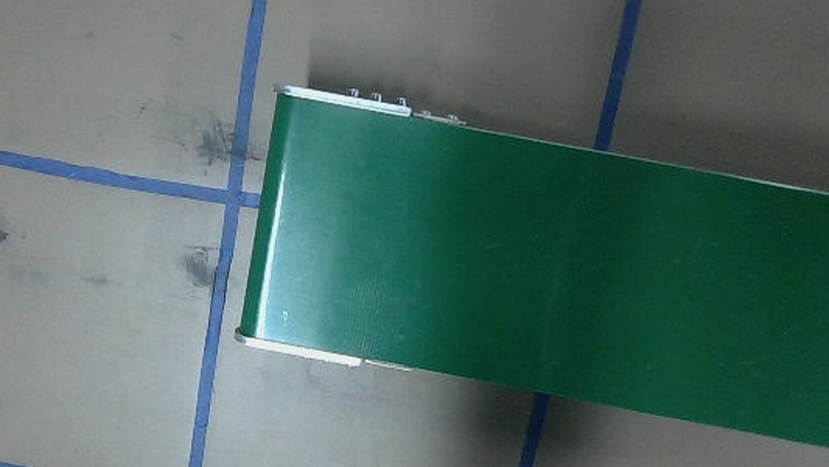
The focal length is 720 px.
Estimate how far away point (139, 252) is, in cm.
51.4
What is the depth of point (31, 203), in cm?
51.3
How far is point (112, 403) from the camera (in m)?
0.54
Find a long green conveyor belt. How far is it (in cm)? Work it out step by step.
Position in the image: (582, 274)
Endpoints: (532, 389), (574, 148)
Size in the image = √((574 - 532)² + (389 - 148)²) = 245 px
Physical size ≈ 14.5 cm
Depth = focal length · physical size / size in the image = 720 · 14.5 / 245 = 42.6 cm
